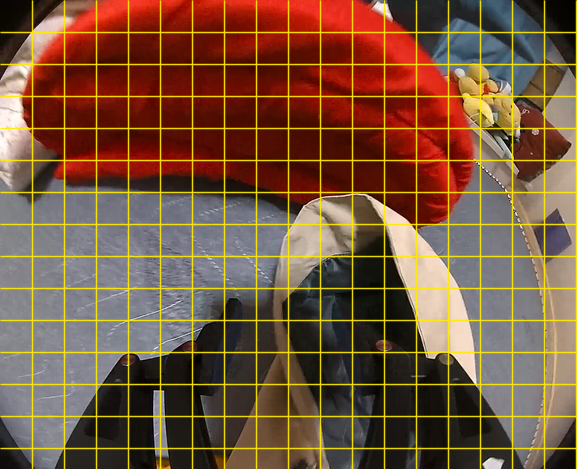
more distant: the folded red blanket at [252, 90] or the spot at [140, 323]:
the spot at [140, 323]
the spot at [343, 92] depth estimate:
111 millimeters
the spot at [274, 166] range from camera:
197 millimeters
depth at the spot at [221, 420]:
146 millimeters
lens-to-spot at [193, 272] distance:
206 millimeters
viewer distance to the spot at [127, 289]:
178 millimeters
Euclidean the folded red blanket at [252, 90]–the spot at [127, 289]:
210 millimeters
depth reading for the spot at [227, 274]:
213 millimeters
